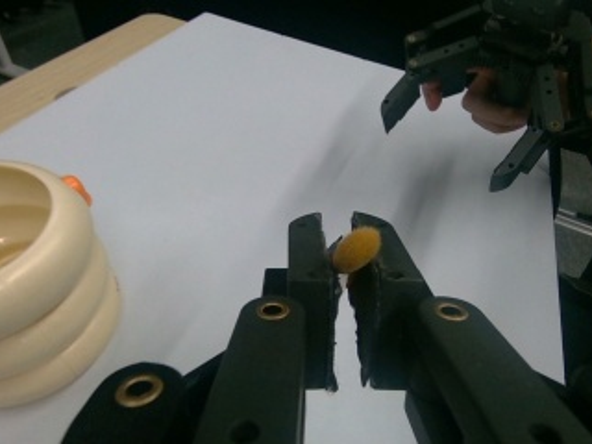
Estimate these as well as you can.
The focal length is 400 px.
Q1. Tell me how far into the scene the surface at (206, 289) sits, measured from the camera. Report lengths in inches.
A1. 11in

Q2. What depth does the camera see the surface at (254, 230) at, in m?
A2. 0.33m

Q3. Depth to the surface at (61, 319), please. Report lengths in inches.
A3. 8in

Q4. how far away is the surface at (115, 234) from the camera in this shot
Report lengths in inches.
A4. 12in

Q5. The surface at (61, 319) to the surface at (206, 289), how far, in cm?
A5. 10cm

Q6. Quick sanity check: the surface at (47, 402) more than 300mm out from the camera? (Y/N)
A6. N

